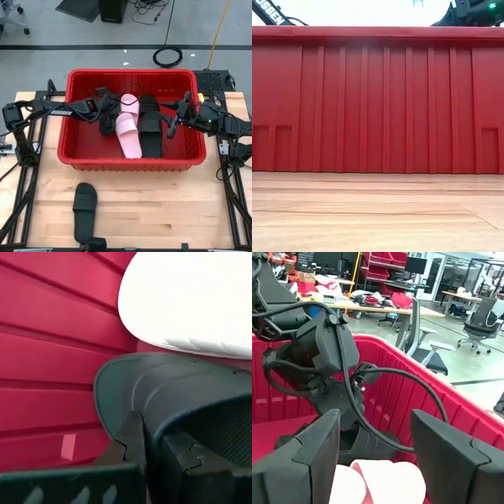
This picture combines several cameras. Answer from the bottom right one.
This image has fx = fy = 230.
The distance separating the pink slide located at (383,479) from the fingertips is 28.5 centimetres.
